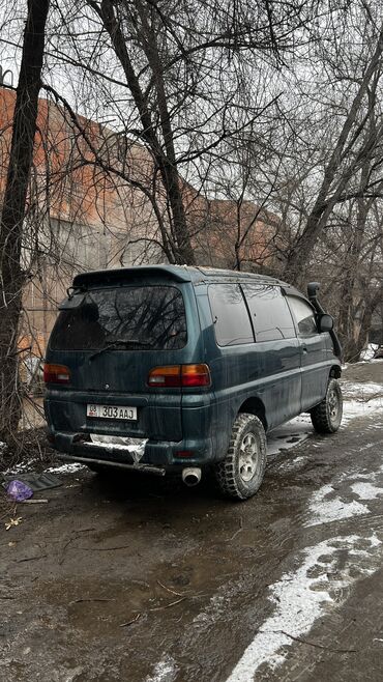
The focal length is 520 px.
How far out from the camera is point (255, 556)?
11.6 feet

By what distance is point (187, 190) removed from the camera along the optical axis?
336 inches

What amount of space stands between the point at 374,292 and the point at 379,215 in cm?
329

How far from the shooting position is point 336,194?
11781 mm

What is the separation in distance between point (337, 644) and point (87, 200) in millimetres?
5977

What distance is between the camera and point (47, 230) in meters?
5.57

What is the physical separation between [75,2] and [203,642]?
630cm

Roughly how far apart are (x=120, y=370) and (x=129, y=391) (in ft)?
0.59

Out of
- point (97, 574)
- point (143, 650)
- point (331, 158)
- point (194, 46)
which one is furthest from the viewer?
point (331, 158)

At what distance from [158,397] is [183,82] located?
4.71 m

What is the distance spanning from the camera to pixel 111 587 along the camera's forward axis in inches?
126

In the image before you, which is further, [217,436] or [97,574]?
[217,436]

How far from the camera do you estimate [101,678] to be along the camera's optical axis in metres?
2.41

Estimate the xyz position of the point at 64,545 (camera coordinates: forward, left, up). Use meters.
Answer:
(3.79, 0.92, -1.48)

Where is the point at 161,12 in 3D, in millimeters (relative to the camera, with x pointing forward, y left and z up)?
(5984, 337, 3744)

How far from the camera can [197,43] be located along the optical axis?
632 cm

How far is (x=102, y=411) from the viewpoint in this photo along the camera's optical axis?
416 centimetres

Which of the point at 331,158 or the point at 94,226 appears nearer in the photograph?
the point at 94,226

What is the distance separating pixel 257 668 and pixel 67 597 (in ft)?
4.07

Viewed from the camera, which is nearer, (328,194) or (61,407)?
(61,407)

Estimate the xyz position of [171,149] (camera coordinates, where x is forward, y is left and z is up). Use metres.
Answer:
(7.75, 0.30, 2.82)

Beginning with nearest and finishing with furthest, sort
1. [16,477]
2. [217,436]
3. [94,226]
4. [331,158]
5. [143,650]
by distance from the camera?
[143,650] < [217,436] < [16,477] < [94,226] < [331,158]

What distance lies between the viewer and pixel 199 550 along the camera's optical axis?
3.64 meters
